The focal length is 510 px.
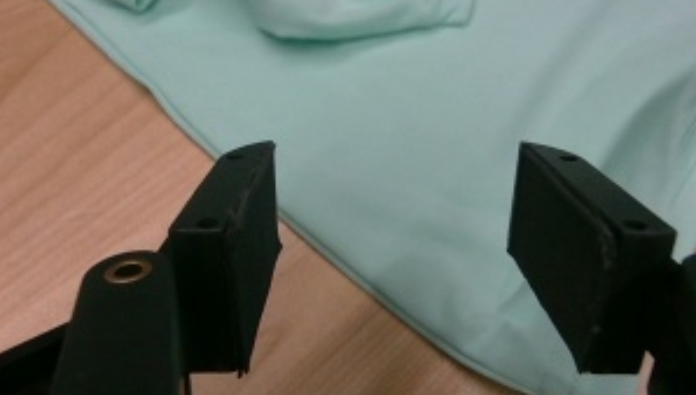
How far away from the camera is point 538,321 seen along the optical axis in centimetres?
13.8

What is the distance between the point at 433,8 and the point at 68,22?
5.39 inches

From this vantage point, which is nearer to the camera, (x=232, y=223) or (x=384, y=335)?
(x=232, y=223)

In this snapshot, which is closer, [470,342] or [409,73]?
[470,342]

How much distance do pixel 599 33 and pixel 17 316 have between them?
21.8 centimetres

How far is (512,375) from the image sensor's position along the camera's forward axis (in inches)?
5.14

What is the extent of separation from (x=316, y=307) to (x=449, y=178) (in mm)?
58

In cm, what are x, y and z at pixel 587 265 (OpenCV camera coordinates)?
(3.6, 1.0, 7.5)

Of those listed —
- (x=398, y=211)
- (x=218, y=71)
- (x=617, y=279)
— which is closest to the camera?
(x=617, y=279)

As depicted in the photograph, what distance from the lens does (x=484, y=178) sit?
16.1cm

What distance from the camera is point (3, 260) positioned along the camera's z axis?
0.14 metres

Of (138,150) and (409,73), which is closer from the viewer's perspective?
(138,150)

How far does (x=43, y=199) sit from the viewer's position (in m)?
0.15

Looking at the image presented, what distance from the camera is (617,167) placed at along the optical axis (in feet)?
0.55

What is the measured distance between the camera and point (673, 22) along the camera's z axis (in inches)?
7.94

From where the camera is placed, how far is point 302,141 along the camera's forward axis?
0.17m

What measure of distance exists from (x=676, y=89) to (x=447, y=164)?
9.7 centimetres

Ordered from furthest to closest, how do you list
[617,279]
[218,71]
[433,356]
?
1. [218,71]
2. [433,356]
3. [617,279]

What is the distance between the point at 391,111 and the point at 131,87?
3.49 inches

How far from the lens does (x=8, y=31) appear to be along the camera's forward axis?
7.14 inches

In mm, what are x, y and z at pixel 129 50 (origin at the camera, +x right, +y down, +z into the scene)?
(-78, -52, 179)

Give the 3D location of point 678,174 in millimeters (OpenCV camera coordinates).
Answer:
(110, -8, 166)

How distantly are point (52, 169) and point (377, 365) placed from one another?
11.3 centimetres
